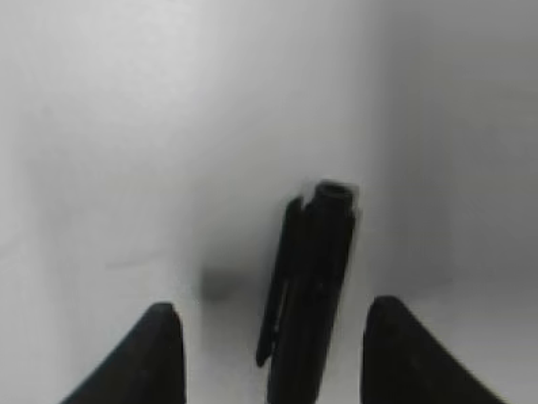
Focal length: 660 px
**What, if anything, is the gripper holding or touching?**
Nothing, as far as can be seen

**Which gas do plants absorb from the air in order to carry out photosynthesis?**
Plants absorb carbon dioxide for photosynthesis.

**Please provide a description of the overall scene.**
A dark, slender object resembling a pen with a clip lies on a plain, pale grey surface with soft shadows. Two dark gripper fingers enter from the bottom of the view, one on either side of the object. The image is somewhat blurred and shows almost no colour.

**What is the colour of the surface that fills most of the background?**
Pale grey

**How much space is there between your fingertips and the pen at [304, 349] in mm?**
It's 11 millimetres.

